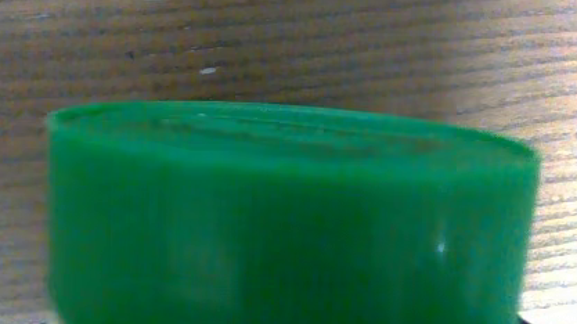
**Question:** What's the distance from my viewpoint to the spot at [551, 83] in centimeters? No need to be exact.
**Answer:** 11

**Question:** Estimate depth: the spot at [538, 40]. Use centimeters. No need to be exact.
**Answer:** 11

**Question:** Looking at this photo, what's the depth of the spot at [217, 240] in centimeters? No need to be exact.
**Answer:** 8

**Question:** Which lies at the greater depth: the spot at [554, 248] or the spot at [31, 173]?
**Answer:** spot at [554, 248]

